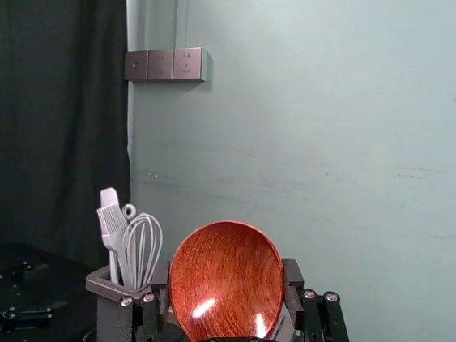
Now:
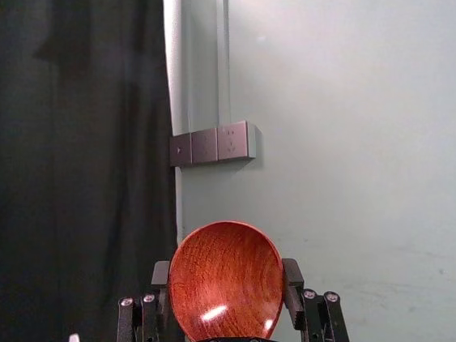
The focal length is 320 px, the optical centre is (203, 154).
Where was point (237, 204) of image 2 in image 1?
[185, 119]
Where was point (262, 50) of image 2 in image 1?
out of view
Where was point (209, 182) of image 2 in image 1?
[160, 98]
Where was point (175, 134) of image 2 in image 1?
[130, 49]
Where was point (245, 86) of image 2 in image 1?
[202, 14]
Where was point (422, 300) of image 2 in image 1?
[312, 193]
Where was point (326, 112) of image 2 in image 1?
[269, 49]
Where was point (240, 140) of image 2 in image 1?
[194, 64]
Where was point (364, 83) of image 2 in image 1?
[302, 29]
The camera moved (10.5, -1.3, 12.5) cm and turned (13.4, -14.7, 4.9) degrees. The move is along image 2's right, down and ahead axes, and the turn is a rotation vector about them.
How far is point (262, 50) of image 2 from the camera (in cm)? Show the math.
Match in image 1: out of view, so can't triangulate
Estimated depth ≈ 79.3 cm
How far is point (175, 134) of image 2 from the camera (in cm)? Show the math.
Match in image 1: (130, 49)
Lens distortion: small
With the camera's turn undone = (130, 49) rotated by (-13.4, 14.7, -4.9) degrees = (210, 132)
Shift in x = 210 − 175 = 35 px
Pixels from centre = 210 − 203 = 7 px
Depth = (focal length × move right − pixels from centre × move ahead) ÷ shift = (320 × 10.5 − 7 × 12.5) ÷ 35 = (3360 − 87.5) ÷ 35 = 3272.5 ÷ 35 = 93.5 cm
